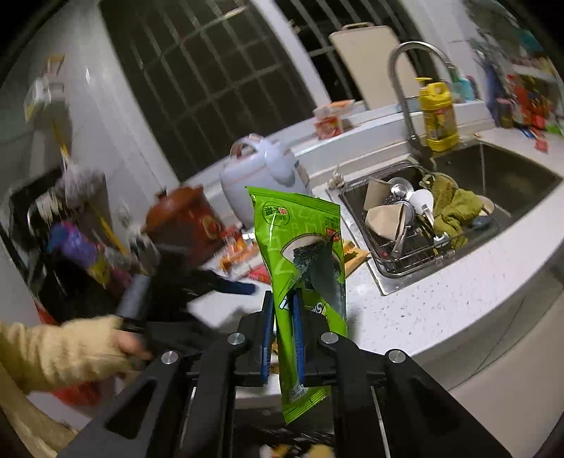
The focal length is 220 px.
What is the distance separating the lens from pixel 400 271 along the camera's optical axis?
27.7cm

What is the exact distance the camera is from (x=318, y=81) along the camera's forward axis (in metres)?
0.574

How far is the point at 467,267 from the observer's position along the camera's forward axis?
21.8cm

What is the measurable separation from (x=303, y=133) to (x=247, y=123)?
28.4 cm

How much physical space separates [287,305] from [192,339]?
0.114 meters

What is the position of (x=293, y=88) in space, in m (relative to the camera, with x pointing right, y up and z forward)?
(0.041, 0.648, 0.737)

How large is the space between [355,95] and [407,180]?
40.2 centimetres

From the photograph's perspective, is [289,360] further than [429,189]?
No

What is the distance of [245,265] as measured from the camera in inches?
17.23

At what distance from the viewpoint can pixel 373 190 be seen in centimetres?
50.5

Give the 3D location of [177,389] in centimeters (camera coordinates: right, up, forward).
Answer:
(-3.6, -4.9, 5.4)

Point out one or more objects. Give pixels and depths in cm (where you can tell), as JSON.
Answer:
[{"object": "green seaweed snack packet", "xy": [300, 247], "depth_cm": 12.3}, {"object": "bench", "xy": [441, 296], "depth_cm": 21.4}, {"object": "sink", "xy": [511, 183]}]

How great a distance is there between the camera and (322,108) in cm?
56.3

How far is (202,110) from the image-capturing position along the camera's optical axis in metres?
0.767

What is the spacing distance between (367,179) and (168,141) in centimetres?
86.1

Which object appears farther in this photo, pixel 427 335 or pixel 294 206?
pixel 427 335

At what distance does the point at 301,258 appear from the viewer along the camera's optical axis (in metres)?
0.122

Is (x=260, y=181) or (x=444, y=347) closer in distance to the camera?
(x=444, y=347)
